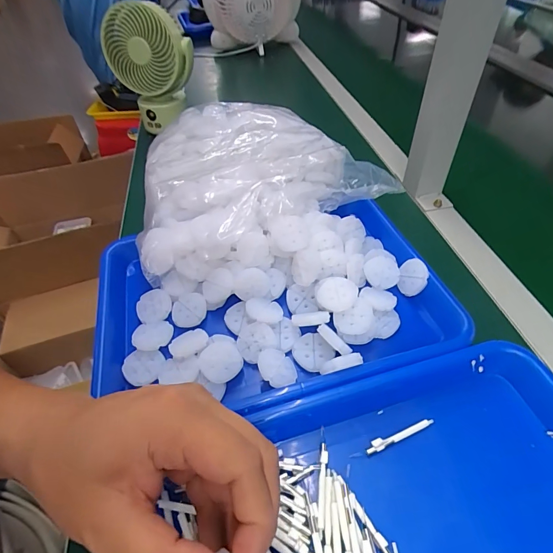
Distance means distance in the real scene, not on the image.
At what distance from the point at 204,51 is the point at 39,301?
0.826 metres

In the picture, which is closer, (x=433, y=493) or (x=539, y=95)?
(x=433, y=493)

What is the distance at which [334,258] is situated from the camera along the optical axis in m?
0.370

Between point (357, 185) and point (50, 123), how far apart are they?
45.78 inches

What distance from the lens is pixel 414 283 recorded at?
36.3cm

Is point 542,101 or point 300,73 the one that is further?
point 542,101

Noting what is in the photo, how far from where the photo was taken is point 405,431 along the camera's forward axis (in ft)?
0.915

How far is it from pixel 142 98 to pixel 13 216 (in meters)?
0.773

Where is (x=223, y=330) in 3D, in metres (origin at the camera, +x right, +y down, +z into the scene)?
(-0.052, 0.053, 0.350)

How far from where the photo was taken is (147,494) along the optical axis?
0.176 meters

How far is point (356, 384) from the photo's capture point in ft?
0.930

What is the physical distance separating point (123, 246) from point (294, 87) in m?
0.591

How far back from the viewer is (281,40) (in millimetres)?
1019

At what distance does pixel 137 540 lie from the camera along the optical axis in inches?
6.28

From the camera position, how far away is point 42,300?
94.5cm

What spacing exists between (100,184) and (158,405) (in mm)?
1049

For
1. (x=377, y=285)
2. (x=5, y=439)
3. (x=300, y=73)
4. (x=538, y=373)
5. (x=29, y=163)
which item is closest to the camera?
(x=5, y=439)

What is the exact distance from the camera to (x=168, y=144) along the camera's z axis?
500 mm

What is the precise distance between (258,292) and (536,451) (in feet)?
0.852

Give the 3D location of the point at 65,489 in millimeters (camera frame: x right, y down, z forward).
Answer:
(-100, 101, 170)

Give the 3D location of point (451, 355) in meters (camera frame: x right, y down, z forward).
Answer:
(0.145, 0.066, 0.298)

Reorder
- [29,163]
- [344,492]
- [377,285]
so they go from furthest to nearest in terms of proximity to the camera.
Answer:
[29,163] > [377,285] > [344,492]

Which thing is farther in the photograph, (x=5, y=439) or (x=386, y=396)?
(x=386, y=396)
